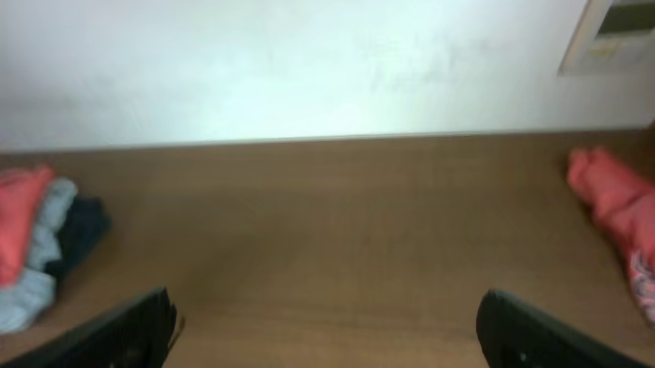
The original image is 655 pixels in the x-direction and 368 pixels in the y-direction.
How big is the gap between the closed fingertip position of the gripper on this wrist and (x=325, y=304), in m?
0.409

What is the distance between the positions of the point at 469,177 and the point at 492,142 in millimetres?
118

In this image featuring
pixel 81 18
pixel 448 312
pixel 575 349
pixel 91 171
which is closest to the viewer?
pixel 575 349

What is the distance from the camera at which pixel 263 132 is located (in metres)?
0.736

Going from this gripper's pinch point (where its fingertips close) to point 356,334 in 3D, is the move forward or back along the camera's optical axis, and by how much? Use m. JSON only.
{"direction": "forward", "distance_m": 0.350}

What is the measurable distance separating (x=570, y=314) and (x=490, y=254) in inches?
4.69

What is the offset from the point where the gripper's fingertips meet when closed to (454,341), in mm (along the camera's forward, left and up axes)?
(331, -168, -171)

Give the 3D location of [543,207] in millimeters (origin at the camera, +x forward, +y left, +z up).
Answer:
(552, -367, -40)

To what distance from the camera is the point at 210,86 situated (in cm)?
66.2

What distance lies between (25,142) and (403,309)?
96.1 cm

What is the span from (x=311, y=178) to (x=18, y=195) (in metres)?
0.481

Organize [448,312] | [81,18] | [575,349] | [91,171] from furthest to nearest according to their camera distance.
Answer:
[91,171] > [81,18] > [448,312] > [575,349]

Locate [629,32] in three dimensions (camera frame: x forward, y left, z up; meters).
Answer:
(0.532, -0.492, 0.243)

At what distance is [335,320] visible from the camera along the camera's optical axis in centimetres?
46.1

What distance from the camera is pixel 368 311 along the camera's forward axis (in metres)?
0.465

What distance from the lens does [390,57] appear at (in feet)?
1.945

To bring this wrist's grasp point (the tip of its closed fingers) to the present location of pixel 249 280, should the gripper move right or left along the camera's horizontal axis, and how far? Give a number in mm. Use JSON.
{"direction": "left", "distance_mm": 118}

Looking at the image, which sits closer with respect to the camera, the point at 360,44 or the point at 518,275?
the point at 518,275

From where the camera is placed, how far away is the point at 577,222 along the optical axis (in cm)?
52.5

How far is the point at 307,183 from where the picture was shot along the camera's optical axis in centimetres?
65.0

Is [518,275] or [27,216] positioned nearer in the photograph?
[518,275]

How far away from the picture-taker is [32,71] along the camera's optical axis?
26.16 inches

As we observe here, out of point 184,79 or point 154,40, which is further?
point 184,79

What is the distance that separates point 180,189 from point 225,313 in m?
0.302

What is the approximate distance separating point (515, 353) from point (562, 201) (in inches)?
23.36

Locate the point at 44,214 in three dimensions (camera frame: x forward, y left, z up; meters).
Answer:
(0.544, 0.463, -0.052)

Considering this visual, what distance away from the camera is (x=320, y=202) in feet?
2.010
